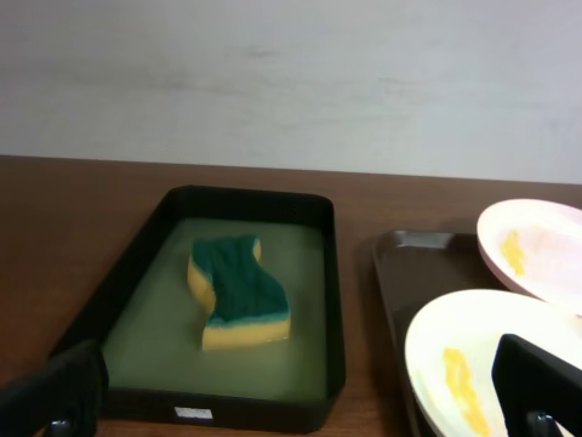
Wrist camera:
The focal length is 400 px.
pixel [47, 310] z-depth: 33.8 cm
pixel [278, 243] camera distance: 43.7 cm
camera depth of pixel [545, 244]: 43.9 cm
range pixel [47, 310] to pixel [277, 327]: 19.7 cm
closest between pixel [205, 176] and pixel [277, 327]: pixel [277, 327]
pixel [237, 129] observed depth: 59.7 cm
straight-line distance pixel [278, 243] to pixel [205, 176]: 20.7 cm
